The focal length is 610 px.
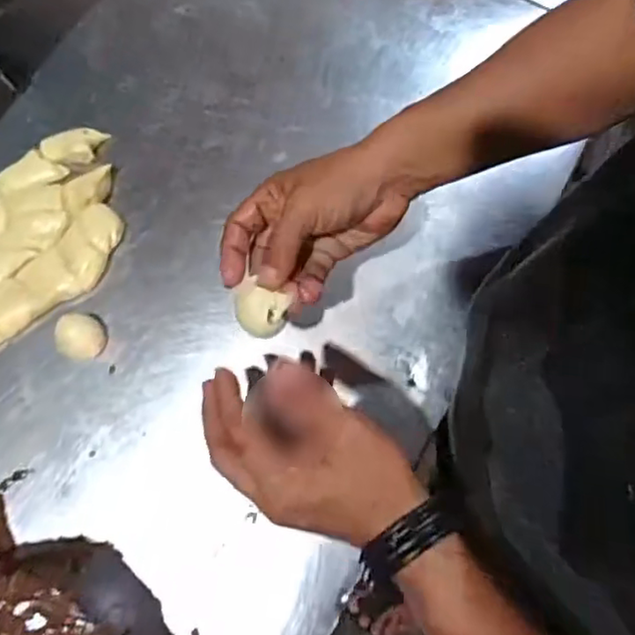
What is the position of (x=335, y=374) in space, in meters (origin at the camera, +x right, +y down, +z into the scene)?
(0.014, 0.038, 0.492)

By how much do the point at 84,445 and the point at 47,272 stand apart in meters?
0.14

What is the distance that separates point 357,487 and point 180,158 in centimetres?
33.1

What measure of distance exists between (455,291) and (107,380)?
0.921 ft

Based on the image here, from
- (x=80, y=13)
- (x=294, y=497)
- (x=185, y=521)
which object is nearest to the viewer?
(x=294, y=497)

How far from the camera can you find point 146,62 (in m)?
0.56

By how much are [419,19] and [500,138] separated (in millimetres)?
259

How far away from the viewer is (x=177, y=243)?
0.51 m

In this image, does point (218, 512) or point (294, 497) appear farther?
point (218, 512)

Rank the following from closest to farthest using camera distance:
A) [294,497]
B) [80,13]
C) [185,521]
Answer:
[294,497] → [185,521] → [80,13]

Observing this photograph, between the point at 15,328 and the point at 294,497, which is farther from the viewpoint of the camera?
the point at 15,328

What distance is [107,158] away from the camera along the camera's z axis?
53.7cm

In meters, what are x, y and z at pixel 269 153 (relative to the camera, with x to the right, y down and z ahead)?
(-0.043, -0.148, 0.531)

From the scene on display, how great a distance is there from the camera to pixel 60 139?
1.709 feet

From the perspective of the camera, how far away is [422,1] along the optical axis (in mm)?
561

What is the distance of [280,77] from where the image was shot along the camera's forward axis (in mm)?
547

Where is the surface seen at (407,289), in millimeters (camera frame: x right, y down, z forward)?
(74, -27, 506)

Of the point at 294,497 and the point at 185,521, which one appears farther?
the point at 185,521

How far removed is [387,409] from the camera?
0.49 metres

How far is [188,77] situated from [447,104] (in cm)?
29.3

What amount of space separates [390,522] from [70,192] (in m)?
0.36

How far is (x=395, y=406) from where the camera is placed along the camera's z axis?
0.49m

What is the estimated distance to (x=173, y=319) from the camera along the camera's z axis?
50.1cm
